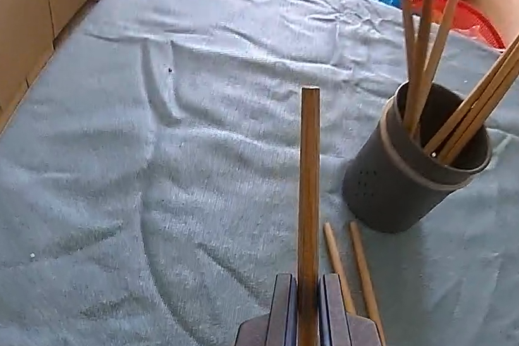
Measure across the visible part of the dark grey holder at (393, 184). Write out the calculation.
Actual span ≈ 6.9 cm
Opposite edges: (378, 123), (444, 198)
Span in the image = √((444 − 378)² + (198 − 123)²) = 100 px
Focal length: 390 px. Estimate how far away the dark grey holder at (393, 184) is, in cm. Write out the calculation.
Depth = focal length × actual span ÷ span in the image = 390 × 6.9 ÷ 100 = 26.9 cm
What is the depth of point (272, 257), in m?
0.272
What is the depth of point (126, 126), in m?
0.291
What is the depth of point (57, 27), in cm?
115.9
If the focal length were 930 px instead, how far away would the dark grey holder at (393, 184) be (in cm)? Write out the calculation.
Depth = focal length × actual span ÷ span in the image = 930 × 6.9 ÷ 100 = 64.2 cm
